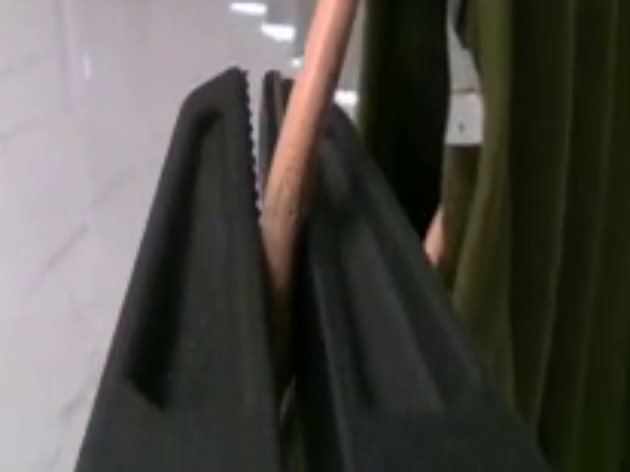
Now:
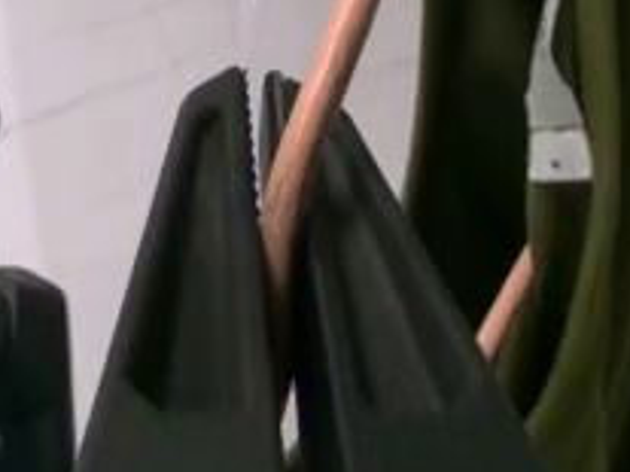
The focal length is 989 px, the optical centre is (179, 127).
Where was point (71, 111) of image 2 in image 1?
out of view
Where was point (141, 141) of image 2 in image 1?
out of view
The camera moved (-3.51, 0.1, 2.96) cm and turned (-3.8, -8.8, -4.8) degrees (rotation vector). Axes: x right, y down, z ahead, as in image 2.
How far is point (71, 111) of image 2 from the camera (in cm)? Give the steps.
In image 1: out of view, so can't triangulate
Depth ≈ 211.0 cm
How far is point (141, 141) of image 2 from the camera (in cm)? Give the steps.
In image 1: out of view, so can't triangulate
Depth ≈ 200.6 cm
